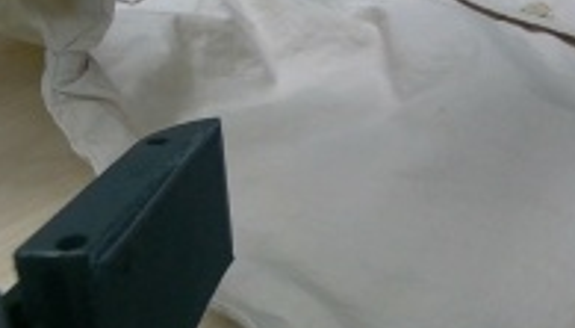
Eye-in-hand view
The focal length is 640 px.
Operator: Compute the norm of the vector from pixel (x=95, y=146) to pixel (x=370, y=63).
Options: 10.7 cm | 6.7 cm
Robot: 10.7 cm
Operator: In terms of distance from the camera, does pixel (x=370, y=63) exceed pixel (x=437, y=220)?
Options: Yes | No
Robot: Yes
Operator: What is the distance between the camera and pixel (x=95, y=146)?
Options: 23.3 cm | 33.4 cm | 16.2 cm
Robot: 23.3 cm
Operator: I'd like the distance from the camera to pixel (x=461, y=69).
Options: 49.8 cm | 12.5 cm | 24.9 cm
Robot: 24.9 cm
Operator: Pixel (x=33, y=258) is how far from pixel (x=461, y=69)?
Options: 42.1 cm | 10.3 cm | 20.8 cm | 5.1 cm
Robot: 20.8 cm
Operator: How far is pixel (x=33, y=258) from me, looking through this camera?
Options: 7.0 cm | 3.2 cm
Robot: 7.0 cm
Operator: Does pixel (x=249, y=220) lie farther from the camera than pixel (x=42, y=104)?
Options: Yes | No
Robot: No
